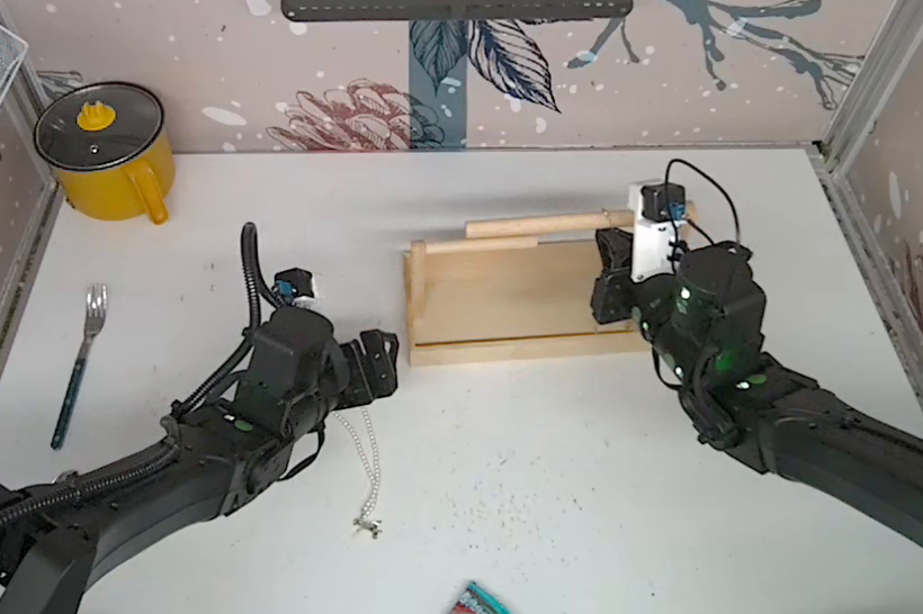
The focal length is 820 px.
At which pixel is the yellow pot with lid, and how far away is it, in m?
(109, 149), 1.083 m
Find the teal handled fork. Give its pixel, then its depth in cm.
(96, 295), 105.5 cm
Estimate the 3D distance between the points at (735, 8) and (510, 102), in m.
0.329
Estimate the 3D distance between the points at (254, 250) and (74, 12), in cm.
54.0
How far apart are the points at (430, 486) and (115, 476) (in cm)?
44.7
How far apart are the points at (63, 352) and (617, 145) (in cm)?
84.1
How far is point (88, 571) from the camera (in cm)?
45.2
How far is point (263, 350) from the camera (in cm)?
68.3
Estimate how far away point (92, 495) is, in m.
0.511
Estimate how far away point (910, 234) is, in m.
1.099
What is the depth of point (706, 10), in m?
1.099
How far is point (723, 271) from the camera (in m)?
0.661
